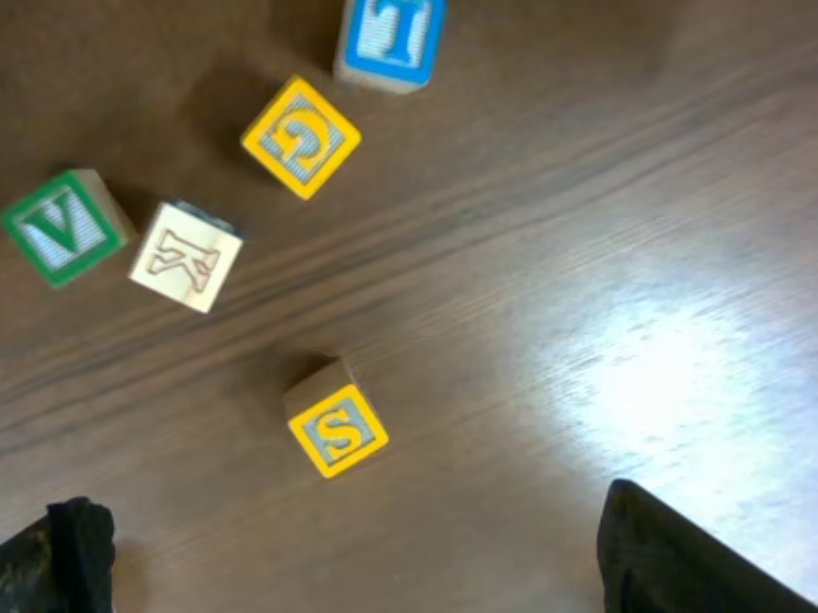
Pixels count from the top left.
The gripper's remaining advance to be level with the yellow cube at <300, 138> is 14 cm.
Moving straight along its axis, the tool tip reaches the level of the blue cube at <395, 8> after 15 cm.
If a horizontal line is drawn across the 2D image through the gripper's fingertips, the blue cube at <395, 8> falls above it.
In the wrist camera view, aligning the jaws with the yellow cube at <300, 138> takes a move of 1 cm to the left and 4 cm up.
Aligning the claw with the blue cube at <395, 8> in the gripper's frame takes 2 cm to the right and 8 cm up.
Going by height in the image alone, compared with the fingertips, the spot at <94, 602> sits lower.
